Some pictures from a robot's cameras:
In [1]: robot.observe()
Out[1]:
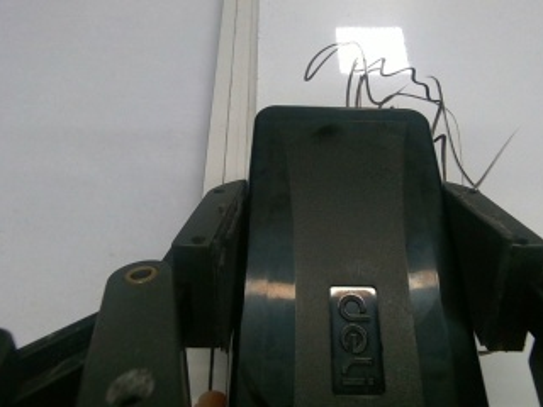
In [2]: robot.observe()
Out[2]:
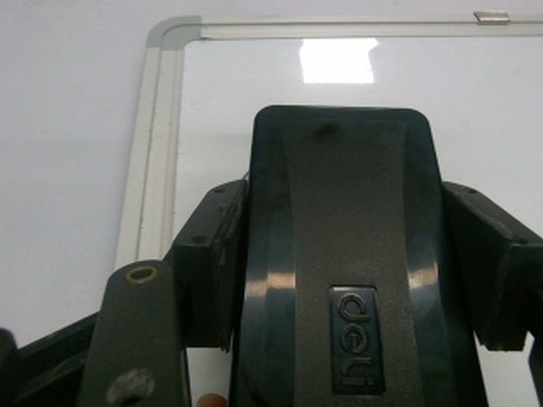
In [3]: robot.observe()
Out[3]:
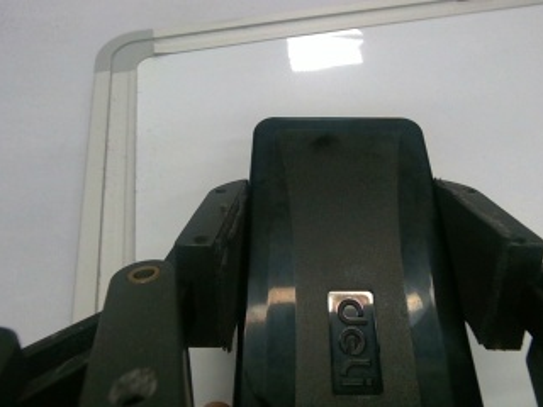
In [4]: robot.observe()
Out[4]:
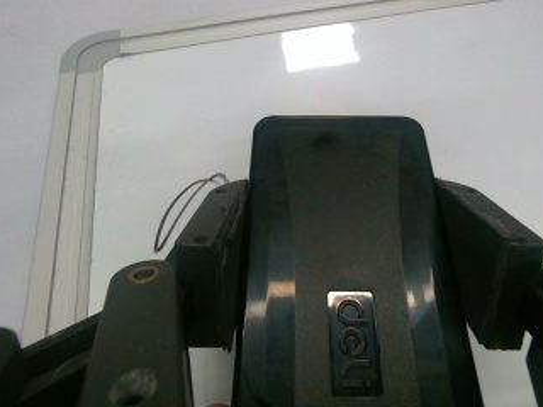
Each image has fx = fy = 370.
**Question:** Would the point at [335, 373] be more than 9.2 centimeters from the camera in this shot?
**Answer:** Nope.

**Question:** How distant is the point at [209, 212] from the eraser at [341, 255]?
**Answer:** 3.0 centimeters.

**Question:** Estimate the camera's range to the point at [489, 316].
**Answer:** 6.9 centimeters.

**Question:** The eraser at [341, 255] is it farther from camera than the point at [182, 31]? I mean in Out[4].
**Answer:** Nope.

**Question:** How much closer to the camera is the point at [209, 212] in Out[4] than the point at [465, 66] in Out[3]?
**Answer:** 7.4 centimeters.

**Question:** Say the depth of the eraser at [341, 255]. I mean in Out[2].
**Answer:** 8.1 centimeters.

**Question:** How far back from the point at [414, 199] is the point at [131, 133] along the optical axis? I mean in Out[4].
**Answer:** 6.2 centimeters.

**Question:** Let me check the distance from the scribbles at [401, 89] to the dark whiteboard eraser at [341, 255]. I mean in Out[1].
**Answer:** 10.4 centimeters.

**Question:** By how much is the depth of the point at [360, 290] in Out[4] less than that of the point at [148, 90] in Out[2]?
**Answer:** 8.6 centimeters.

